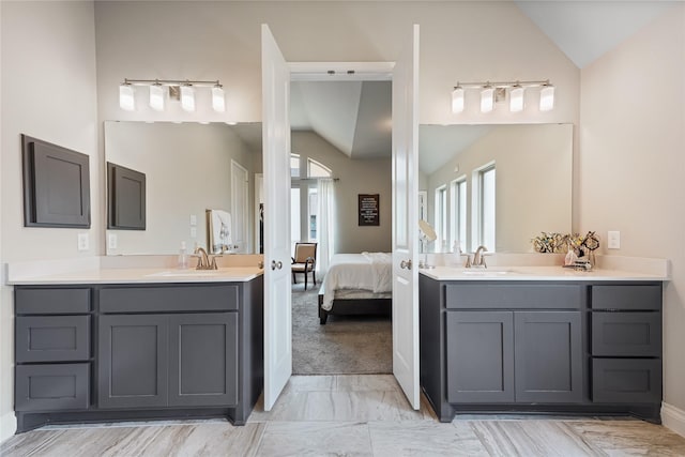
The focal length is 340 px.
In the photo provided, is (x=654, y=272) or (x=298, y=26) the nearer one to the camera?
(x=654, y=272)

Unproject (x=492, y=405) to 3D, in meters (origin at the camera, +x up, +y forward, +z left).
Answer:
(-1.05, 2.01, -0.90)

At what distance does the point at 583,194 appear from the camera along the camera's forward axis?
2.53 m

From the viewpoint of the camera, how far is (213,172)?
8.76 feet

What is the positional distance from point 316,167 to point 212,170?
497 centimetres

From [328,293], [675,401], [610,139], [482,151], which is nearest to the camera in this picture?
[675,401]

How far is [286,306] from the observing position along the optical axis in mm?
2457

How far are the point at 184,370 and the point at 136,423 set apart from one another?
48 cm

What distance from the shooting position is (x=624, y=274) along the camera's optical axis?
6.70ft

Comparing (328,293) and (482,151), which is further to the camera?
(328,293)

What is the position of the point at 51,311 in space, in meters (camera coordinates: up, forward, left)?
(-0.46, 1.86, 1.60)

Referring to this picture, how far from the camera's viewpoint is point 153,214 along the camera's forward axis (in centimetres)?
255

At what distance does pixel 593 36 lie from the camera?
2.29 metres

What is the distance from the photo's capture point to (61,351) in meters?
1.87

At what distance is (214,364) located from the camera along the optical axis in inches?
75.7

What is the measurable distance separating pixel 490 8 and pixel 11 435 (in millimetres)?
4089

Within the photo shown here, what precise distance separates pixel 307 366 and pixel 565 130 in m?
2.76

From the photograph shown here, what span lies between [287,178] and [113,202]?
1.30 metres

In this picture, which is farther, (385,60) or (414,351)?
(385,60)

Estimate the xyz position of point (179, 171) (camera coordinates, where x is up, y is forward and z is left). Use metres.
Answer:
(0.44, 2.59, 1.26)

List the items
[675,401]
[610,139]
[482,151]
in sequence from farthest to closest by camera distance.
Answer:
[482,151]
[610,139]
[675,401]

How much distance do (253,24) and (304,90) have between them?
2218 mm

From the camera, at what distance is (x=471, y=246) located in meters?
2.66
